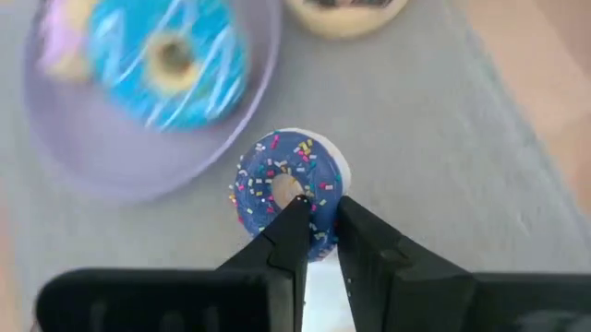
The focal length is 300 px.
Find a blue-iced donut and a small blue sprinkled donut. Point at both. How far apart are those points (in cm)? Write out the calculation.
Blue-iced donut: at (171, 60), depth ≈ 16.3 cm
Small blue sprinkled donut: at (276, 184), depth ≈ 10.8 cm
Difference across the image ≈ 9.0 cm
Depth difference = 16.3 - 10.8 = 5.5 cm
Distance = √(difference across the image² + depth difference²) = √(9.0² + 5.5²) = 10.5 cm
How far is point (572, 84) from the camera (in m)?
0.154
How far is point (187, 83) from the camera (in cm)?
16.5
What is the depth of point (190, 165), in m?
0.190
